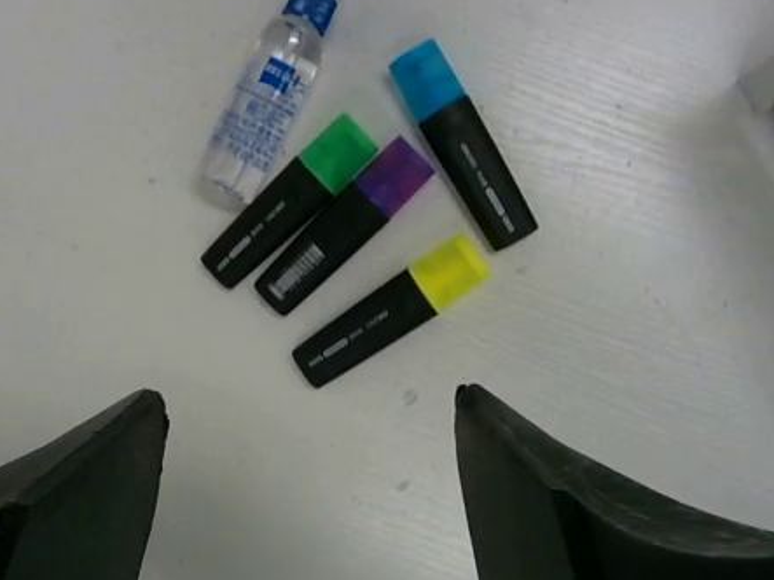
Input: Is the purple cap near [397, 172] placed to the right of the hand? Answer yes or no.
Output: Yes
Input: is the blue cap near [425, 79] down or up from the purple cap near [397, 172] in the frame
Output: Up
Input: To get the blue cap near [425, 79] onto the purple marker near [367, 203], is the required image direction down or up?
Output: Down
